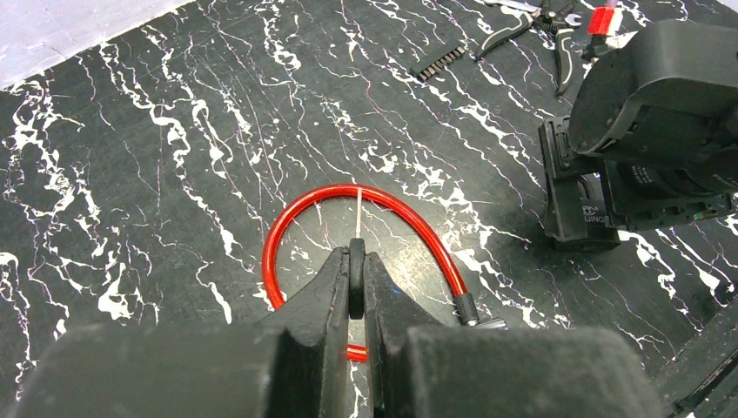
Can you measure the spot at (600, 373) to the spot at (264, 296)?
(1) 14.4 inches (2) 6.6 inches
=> (1) 14.4 inches
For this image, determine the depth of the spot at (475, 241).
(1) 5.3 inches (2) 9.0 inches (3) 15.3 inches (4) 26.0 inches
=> (3) 15.3 inches
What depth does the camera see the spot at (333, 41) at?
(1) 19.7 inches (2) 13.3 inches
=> (1) 19.7 inches
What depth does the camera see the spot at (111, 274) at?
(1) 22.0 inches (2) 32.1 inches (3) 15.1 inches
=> (3) 15.1 inches
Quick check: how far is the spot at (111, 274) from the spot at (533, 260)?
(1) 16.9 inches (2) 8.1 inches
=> (1) 16.9 inches
